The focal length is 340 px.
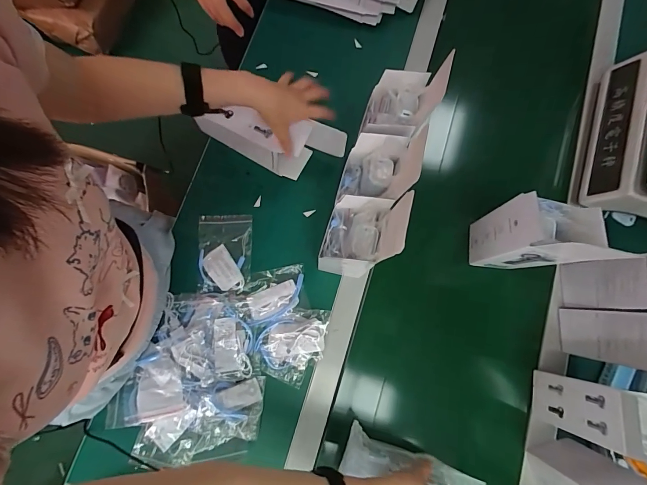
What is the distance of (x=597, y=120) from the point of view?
2.022ft

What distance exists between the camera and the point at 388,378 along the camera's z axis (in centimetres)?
77.8

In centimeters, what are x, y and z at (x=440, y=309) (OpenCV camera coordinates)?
(27.0, 15.4, 78.0)

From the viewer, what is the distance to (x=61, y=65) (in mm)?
351

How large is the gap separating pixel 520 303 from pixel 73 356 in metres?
0.749

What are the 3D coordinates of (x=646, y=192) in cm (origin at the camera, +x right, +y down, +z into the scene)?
(48.3, -7.4, 50.7)

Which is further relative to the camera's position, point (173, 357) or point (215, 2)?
point (215, 2)

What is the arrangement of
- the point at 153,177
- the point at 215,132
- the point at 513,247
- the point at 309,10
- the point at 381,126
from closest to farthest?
the point at 381,126 → the point at 513,247 → the point at 215,132 → the point at 309,10 → the point at 153,177

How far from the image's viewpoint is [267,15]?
0.669 meters

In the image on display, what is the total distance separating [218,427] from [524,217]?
51.9 centimetres

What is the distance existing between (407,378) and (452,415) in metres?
0.113

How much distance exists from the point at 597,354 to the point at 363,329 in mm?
453

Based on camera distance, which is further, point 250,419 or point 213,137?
point 213,137

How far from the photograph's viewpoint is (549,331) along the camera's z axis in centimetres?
57.5

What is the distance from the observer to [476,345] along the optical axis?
2.416 feet

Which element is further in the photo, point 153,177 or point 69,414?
point 153,177

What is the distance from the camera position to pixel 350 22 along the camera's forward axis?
0.659 meters

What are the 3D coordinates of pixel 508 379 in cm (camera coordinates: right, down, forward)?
(37.6, 27.8, 68.7)

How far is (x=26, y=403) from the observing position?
0.665 ft

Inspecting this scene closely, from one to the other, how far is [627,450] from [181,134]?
1.083 m

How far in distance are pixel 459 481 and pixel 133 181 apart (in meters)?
1.012

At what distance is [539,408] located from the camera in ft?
1.690

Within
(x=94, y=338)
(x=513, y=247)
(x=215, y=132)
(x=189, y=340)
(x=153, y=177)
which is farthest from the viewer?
(x=153, y=177)
